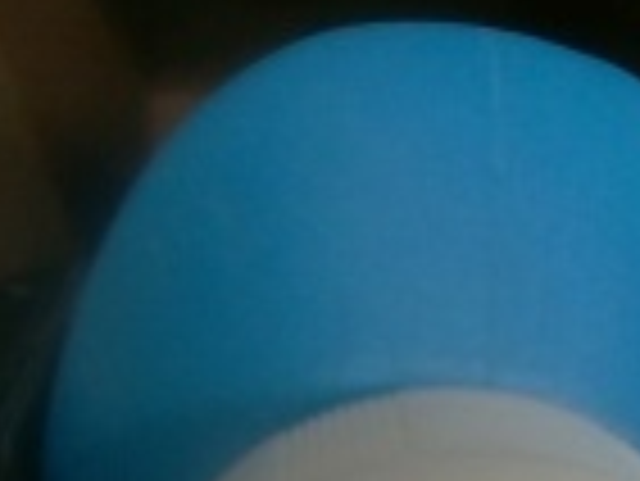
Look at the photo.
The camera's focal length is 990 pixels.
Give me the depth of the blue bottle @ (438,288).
72 mm
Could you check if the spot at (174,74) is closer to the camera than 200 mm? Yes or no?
no
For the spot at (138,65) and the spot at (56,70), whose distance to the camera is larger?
the spot at (138,65)
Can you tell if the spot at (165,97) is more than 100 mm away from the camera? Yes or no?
yes
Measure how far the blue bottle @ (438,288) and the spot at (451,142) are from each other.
12 mm
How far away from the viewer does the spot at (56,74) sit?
146 mm
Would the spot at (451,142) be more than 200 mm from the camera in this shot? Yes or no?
no
